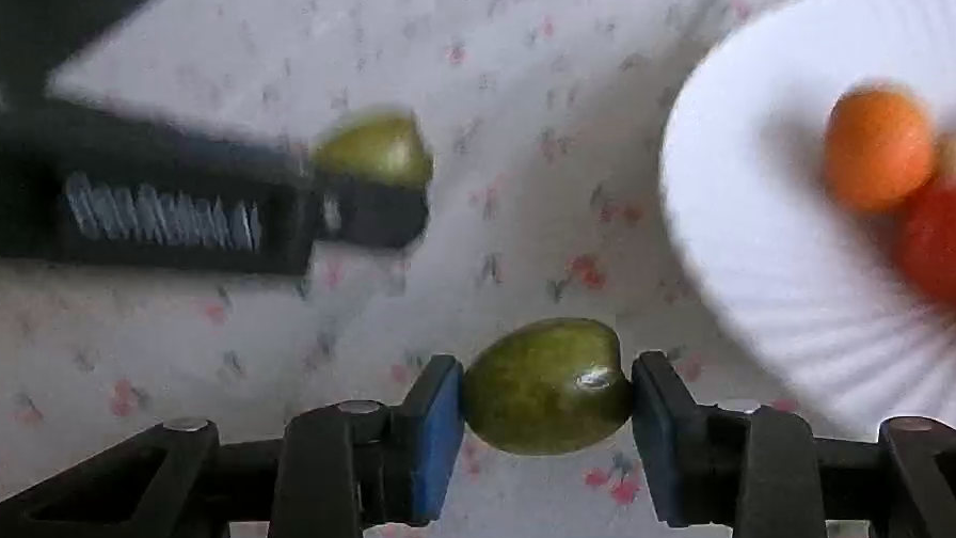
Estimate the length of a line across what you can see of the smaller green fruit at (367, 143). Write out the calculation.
True size ≈ 2.7 cm
Edges: (325, 137), (429, 152)
Size in pixels = √((429 - 325)² + (152 - 137)²) = 105 px
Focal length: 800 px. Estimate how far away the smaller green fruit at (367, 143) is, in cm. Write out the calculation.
Depth = focal length · true size / size in pixels = 800 · 2.7 / 105 = 20.6 cm
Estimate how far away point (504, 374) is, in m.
0.123
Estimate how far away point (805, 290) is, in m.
0.187
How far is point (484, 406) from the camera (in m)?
0.122
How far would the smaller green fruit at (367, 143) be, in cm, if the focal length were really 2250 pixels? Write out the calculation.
Depth = focal length · true size / size in pixels = 2250 · 2.7 / 105 = 57.9 cm
